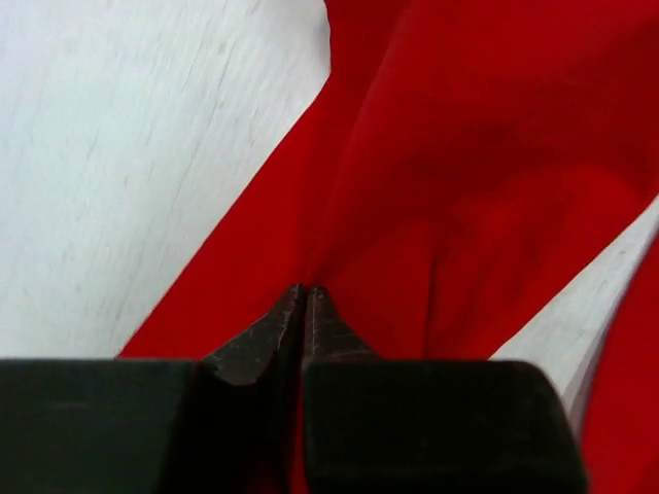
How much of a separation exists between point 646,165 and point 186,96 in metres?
0.18

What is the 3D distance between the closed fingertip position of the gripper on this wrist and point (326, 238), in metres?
0.02

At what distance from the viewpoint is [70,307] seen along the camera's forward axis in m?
0.18

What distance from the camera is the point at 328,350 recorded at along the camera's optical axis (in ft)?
0.28

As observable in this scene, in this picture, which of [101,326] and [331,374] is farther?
[101,326]

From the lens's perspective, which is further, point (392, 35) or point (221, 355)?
point (392, 35)

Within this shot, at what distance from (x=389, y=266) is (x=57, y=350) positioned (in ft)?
0.52

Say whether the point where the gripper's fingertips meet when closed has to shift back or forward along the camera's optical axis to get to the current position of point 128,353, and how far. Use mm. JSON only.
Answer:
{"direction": "forward", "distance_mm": 31}

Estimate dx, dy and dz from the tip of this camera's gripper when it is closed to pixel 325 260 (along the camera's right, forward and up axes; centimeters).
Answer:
(0.7, 0.6, 1.3)

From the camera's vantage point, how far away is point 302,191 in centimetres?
16.6

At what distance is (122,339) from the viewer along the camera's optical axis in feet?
0.60

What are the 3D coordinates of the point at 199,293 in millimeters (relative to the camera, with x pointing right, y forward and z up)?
(-52, 173, -18)

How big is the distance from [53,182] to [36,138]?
2.1 centimetres

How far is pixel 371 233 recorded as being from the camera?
15.7cm

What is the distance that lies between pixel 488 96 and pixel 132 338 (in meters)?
0.18

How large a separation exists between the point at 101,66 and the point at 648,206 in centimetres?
23.1

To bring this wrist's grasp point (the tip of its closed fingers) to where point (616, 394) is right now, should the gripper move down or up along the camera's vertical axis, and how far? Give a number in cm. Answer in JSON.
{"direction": "down", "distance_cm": 4.3}

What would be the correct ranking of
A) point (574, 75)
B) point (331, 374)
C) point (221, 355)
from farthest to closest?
1. point (574, 75)
2. point (221, 355)
3. point (331, 374)

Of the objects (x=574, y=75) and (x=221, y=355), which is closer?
(x=221, y=355)

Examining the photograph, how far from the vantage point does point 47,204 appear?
18.0 centimetres

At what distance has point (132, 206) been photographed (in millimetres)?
177

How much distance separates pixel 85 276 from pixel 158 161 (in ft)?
0.20

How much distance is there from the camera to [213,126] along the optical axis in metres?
0.17

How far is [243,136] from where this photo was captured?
17.1 cm

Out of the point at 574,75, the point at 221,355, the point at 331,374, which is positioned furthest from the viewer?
the point at 574,75

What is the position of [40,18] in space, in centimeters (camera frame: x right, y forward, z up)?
(-12.2, 17.4, 10.1)

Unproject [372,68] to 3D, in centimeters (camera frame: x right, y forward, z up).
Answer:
(2.0, 15.8, 7.2)
